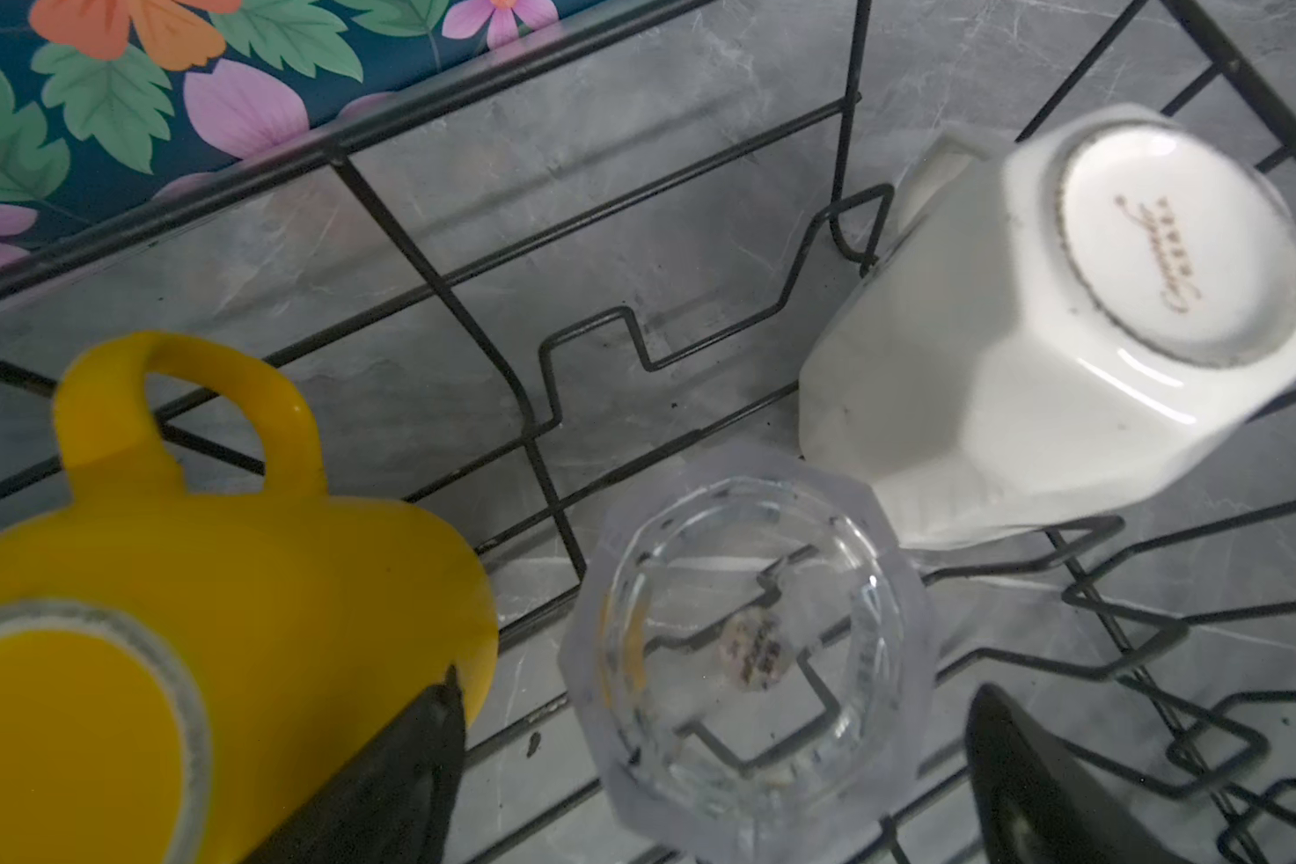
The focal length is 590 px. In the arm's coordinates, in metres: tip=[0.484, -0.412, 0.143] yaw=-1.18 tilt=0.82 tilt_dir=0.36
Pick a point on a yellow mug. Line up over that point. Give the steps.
Yellow mug: at (180, 581)
Going straight down, the gripper lands at: (710, 715)
Error right in the picture: about -0.084 m
Error up in the picture: about 0.020 m
Picture right, in the arm's axes = (cos(yaw), sin(yaw)) = (cos(-1.18), sin(-1.18)) = (0.381, -0.925)
Picture up, in the arm's axes = (-sin(yaw), cos(yaw)) = (0.925, 0.381)
Move = error right * picture right + error up * picture up = -0.084 * (0.381, -0.925) + 0.020 * (0.925, 0.381) = (-0.014, 0.085) m
Goal = tip + move = (0.484, -0.412) + (-0.014, 0.085) = (0.470, -0.327) m
Distance to move = sqrt((-0.014)^2 + 0.085^2) = 0.086 m
Lined up to begin with (within 0.02 m)? 0.086 >= 0.02, so no
